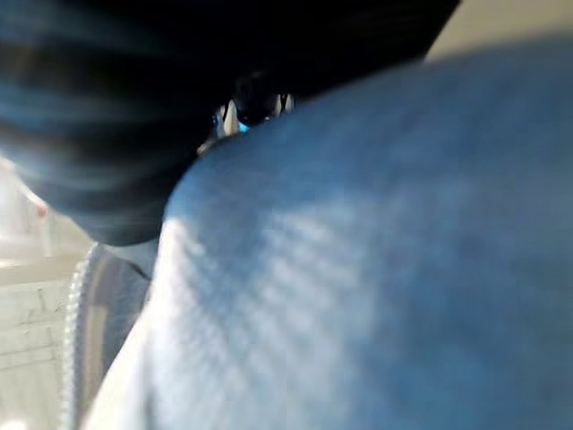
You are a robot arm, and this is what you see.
the surface at [177, 293] / the surface at [50, 73] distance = 5.3 cm
the surface at [221, 175] observed depth = 7.7 cm
Euclidean distance the surface at [226, 169] to the surface at [63, 132] = 3.7 cm
true distance the surface at [279, 246] to the surface at [94, 107] = 5.0 cm
the surface at [50, 73] distance from viewpoint = 5.6 cm
the surface at [177, 293] distance from lens = 6.9 cm
